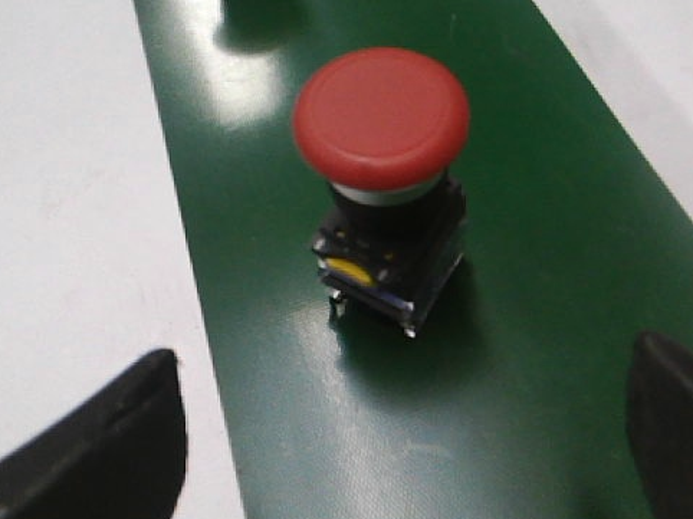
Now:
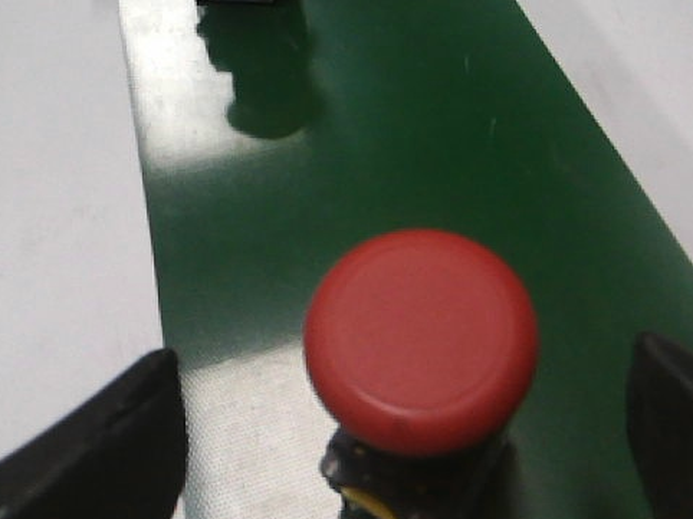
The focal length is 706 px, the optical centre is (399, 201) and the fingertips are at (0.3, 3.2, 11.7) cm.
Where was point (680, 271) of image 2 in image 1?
[668, 212]
